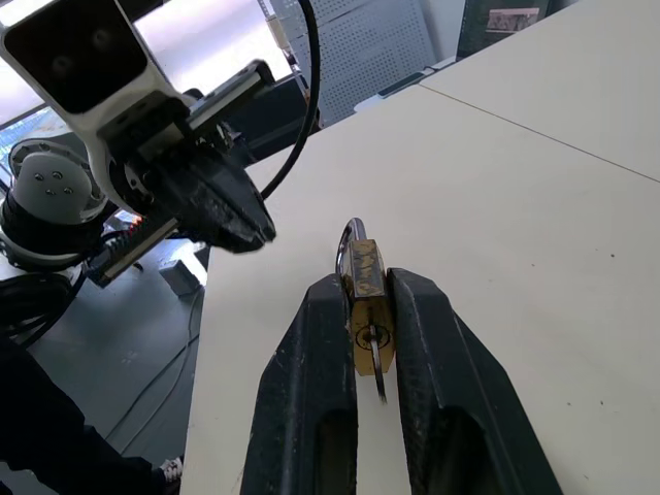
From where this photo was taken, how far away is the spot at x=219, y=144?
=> Approximately 18.6cm.
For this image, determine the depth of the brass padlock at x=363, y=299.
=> Approximately 8.7cm.
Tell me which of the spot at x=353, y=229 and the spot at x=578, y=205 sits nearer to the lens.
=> The spot at x=353, y=229.
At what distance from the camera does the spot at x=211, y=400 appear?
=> Approximately 30.3cm.
